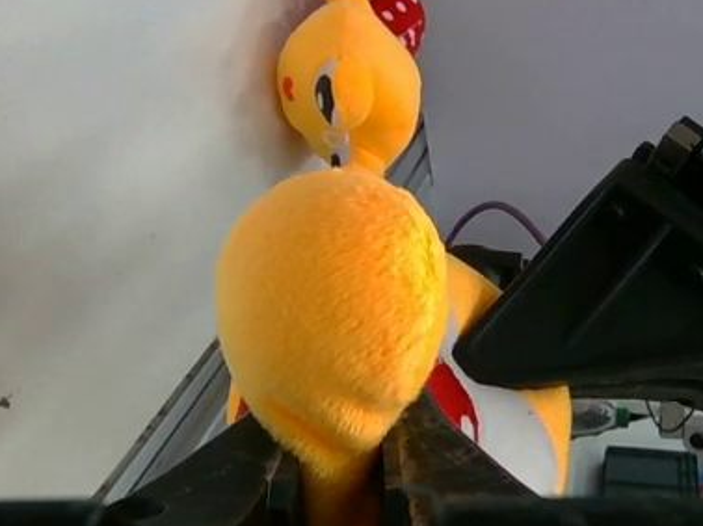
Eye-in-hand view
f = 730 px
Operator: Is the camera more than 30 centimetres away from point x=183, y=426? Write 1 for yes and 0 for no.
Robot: 1
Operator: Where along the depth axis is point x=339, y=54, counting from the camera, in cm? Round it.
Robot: 43 centimetres
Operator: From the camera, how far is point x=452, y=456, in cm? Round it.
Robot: 9 centimetres
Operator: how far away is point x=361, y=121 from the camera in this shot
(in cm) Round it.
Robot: 44 centimetres
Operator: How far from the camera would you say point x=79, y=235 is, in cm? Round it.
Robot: 32 centimetres
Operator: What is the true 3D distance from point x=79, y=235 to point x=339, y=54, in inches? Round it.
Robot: 8 inches
